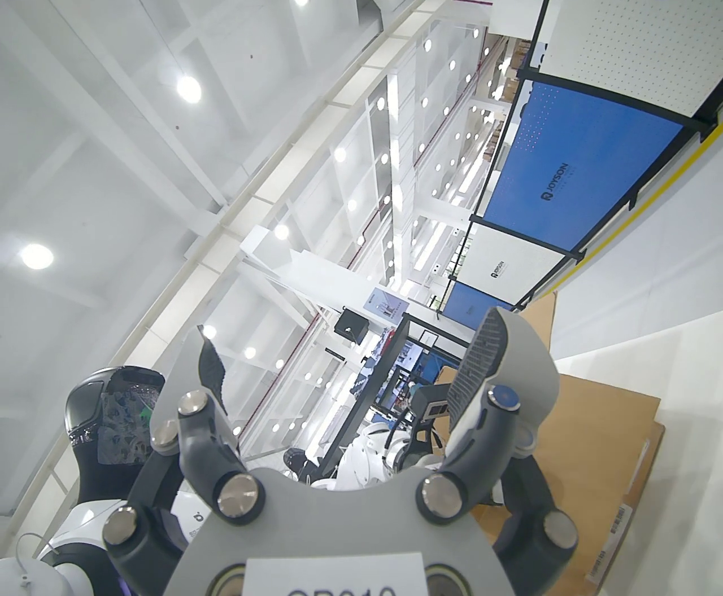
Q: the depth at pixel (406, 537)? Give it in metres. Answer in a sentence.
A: Along the camera's viewing axis, pixel (406, 537) is 0.051 meters out.
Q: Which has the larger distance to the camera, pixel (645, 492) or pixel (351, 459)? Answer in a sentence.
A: Of pixel (645, 492) and pixel (351, 459), the more remote from the camera is pixel (351, 459).
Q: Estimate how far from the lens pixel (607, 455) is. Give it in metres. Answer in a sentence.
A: Measured from the camera, pixel (607, 455) is 0.305 meters away.
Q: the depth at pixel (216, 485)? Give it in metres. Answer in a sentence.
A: The picture puts pixel (216, 485) at a depth of 0.061 meters.
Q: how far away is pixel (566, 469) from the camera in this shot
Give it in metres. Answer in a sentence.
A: From the viewpoint of this photo, pixel (566, 469) is 0.315 meters away.
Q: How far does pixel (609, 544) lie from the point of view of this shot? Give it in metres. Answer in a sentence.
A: The z-distance from the camera to pixel (609, 544) is 0.289 meters.
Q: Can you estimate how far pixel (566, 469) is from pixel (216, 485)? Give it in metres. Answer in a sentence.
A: In the real scene, pixel (216, 485) and pixel (566, 469) are separated by 0.413 meters, point to point.
